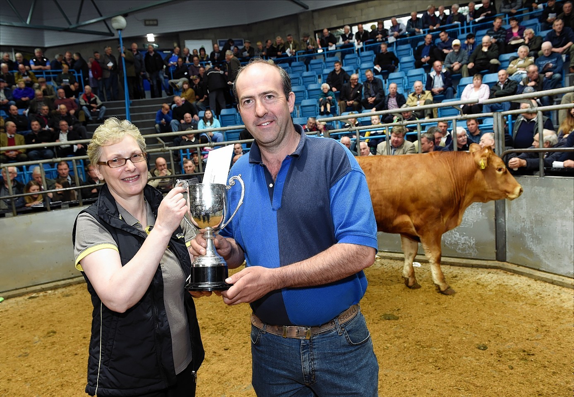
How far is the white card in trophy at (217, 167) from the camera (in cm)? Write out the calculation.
Edges: (228, 145), (220, 184)
Physical size ~ 16.4 cm
Size in pixels = sqrt((228 - 220)**2 + (184 - 145)**2) = 40 px
Focal length ~ 450 px
Depth = focal length * physical size / size in pixels = 450 * 16.4 / 40 = 184.5 cm
